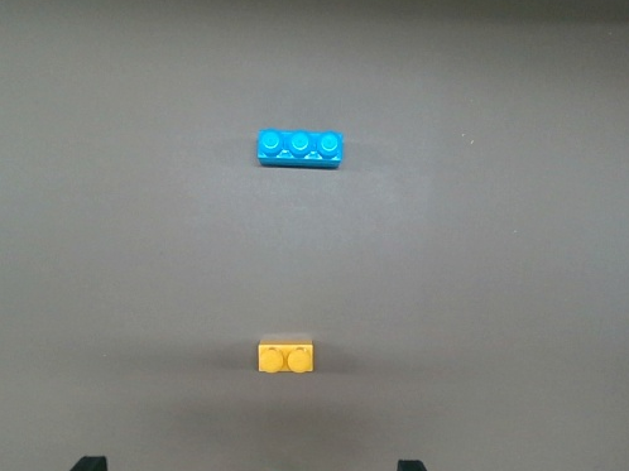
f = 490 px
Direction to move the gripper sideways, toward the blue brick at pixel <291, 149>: right.
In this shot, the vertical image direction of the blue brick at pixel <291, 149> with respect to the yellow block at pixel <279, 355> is up.
